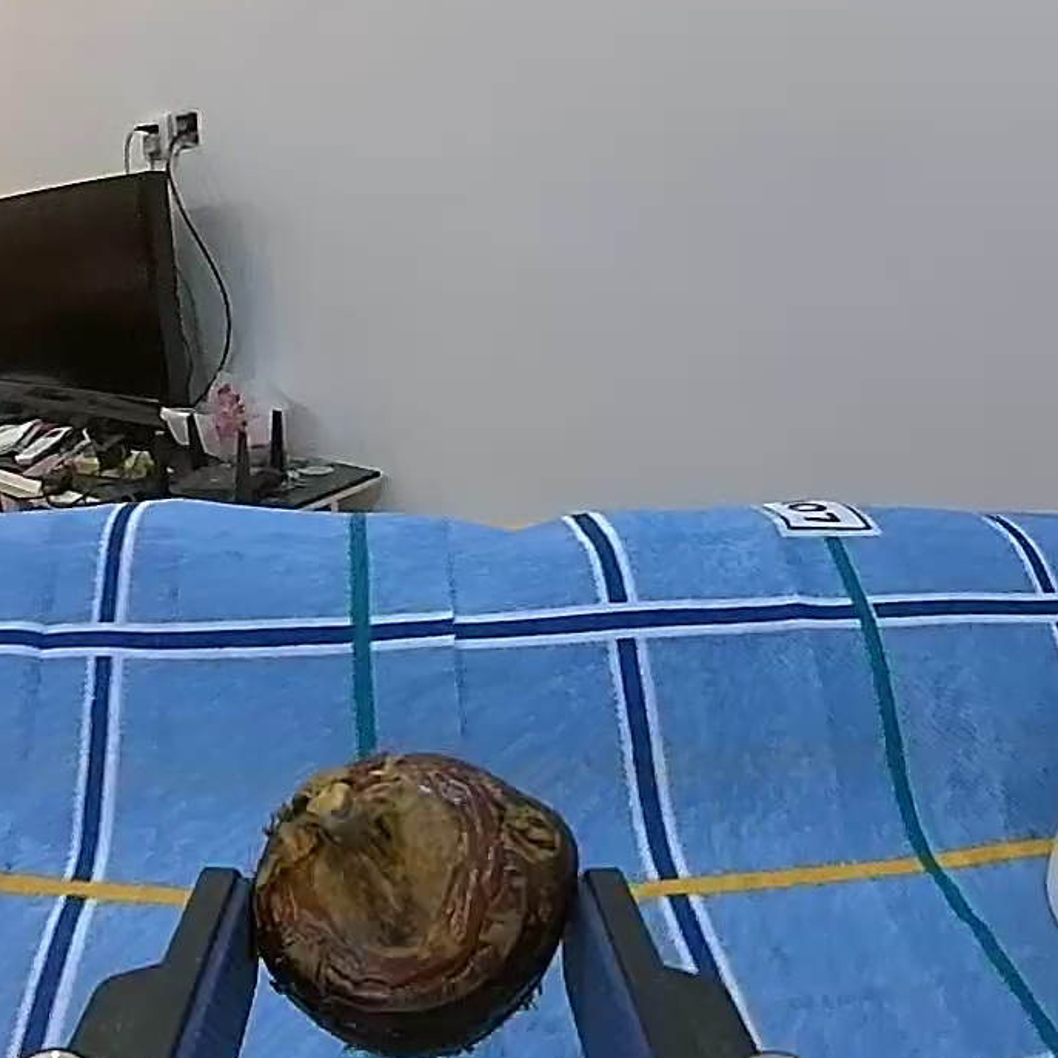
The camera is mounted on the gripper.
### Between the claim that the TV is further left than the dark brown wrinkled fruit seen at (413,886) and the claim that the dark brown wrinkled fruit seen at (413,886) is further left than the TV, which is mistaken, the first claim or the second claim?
The second claim.

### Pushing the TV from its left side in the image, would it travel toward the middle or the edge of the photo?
The middle.

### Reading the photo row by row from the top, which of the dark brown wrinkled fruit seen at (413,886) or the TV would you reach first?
The TV.

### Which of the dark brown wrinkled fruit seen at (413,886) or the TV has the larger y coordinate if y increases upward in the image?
The TV.

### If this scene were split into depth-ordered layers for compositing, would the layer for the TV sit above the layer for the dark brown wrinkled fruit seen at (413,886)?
No.

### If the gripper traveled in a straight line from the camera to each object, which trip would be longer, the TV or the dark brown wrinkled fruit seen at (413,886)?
The TV.

